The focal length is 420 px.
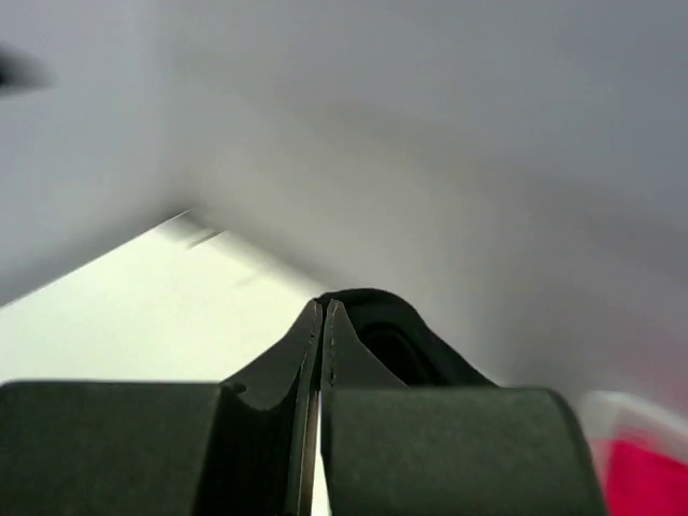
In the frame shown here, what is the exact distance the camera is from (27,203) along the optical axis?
27.74 inches

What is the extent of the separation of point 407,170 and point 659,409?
19.62 inches

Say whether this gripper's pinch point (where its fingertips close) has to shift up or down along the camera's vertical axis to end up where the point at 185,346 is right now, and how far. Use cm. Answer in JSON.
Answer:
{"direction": "down", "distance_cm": 11.6}

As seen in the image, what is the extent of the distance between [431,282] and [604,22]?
0.43 m

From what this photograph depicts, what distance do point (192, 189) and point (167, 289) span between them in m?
0.32

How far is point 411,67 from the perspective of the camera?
573mm

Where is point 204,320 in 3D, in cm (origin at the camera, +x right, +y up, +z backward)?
(-23.9, -9.6, -71.9)

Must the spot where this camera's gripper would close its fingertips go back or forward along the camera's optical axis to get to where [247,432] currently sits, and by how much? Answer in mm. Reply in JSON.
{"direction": "back", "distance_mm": 105}

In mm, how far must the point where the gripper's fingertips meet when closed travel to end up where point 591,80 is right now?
472

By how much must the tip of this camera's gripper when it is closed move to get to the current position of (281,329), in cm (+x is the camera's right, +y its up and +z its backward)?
(-10.3, -9.5, -57.7)

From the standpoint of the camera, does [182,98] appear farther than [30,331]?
Yes

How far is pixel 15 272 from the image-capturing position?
2.403 feet

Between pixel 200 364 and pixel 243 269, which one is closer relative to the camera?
pixel 200 364

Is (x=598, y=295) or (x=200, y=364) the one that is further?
(x=200, y=364)

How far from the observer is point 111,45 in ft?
2.27

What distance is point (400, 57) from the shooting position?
57.6cm

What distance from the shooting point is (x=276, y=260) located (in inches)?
33.56

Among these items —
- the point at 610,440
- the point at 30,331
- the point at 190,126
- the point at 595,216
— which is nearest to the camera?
the point at 595,216

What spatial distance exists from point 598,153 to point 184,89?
0.75 meters

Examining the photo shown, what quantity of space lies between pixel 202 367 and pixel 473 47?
589mm

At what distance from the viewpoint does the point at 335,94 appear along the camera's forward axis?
66.6cm

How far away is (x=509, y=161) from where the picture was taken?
55.8 cm

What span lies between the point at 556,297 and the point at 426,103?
0.34 m

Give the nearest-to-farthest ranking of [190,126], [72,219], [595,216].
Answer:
[595,216] < [72,219] < [190,126]

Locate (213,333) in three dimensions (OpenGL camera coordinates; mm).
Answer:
(-219, -116, -703)

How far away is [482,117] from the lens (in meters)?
0.55

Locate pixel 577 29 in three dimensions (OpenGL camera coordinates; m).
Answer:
(0.250, 0.251, -0.445)
